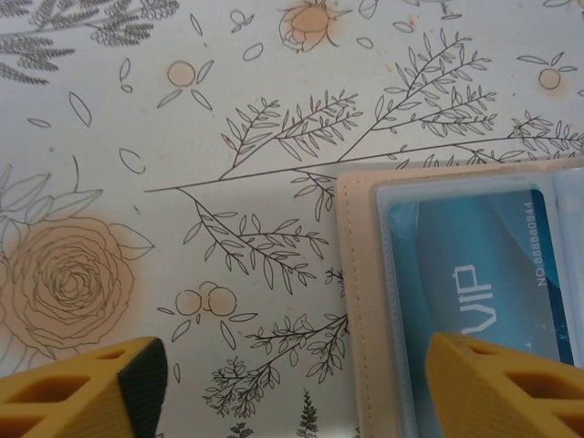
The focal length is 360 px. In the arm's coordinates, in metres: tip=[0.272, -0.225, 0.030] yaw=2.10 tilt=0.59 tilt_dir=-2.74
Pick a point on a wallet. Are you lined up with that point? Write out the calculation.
Wallet: pixel (360, 301)
Where the gripper would land: (289, 337)
Error right in the picture ≈ 0.024 m
Error up in the picture ≈ 0.011 m
Picture right, in the arm's axes = (cos(yaw), sin(yaw)) = (cos(2.10), sin(2.10)) = (-0.505, 0.863)
Picture up, in the arm's axes = (-sin(yaw), cos(yaw)) = (-0.863, -0.505)
Move = error right * picture right + error up * picture up = 0.024 * (-0.505, 0.863) + 0.011 * (-0.863, -0.505) = (-0.022, 0.015) m
Target = tip + move = (0.272, -0.225) + (-0.022, 0.015) = (0.250, -0.210) m
Length of the move = sqrt((-0.022)^2 + 0.015^2) = 0.027 m
Lined up (within 0.02 m)? 0.027 >= 0.02, so no
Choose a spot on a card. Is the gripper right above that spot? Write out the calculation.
Card: pixel (474, 274)
Where the gripper would land: (289, 337)
Error right in the picture ≈ 0.059 m
Error up in the picture ≈ 0.019 m
Picture right, in the arm's axes = (cos(yaw), sin(yaw)) = (cos(2.10), sin(2.10)) = (-0.505, 0.863)
Picture up, in the arm's axes = (-sin(yaw), cos(yaw)) = (-0.863, -0.505)
Move = error right * picture right + error up * picture up = 0.059 * (-0.505, 0.863) + 0.019 * (-0.863, -0.505) = (-0.046, 0.041) m
Target = tip + move = (0.272, -0.225) + (-0.046, 0.041) = (0.226, -0.184) m
Length of the move = sqrt((-0.046)^2 + 0.041^2) = 0.062 m
Lined up (within 0.02 m)? 0.062 >= 0.02, so no
